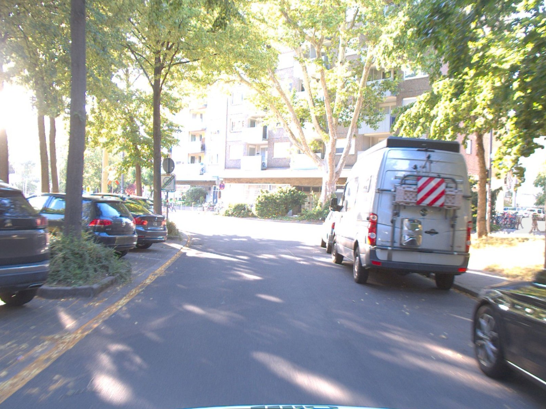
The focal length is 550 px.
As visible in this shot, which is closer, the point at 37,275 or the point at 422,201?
the point at 37,275

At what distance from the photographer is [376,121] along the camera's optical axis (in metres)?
38.8

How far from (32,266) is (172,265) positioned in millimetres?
6407

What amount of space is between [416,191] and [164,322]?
5196 millimetres

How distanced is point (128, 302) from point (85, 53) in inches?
170

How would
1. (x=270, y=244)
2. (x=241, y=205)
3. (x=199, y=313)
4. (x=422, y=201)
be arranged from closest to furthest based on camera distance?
(x=199, y=313) < (x=422, y=201) < (x=270, y=244) < (x=241, y=205)

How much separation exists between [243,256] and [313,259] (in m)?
1.97

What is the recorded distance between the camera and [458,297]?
10036mm

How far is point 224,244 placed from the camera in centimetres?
1940

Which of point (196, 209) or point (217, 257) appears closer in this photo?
point (217, 257)

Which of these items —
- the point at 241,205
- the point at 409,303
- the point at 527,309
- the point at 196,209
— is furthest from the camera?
the point at 196,209

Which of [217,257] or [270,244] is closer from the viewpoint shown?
[217,257]

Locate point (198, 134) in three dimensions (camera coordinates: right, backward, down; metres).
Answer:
(-10.17, -74.65, -9.11)

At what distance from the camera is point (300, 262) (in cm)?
1427

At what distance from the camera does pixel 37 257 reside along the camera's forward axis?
6.79 m

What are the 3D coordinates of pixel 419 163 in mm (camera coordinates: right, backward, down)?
(2709, -10230, -731)

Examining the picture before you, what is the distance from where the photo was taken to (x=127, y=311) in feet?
25.1

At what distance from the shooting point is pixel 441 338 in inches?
263

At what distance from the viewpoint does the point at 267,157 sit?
5530 cm

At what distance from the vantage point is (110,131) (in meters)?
36.8

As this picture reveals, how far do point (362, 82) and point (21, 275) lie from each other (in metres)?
33.2

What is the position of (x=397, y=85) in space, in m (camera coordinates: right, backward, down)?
(8.98, -39.77, -8.19)

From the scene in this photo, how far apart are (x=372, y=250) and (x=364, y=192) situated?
115 centimetres
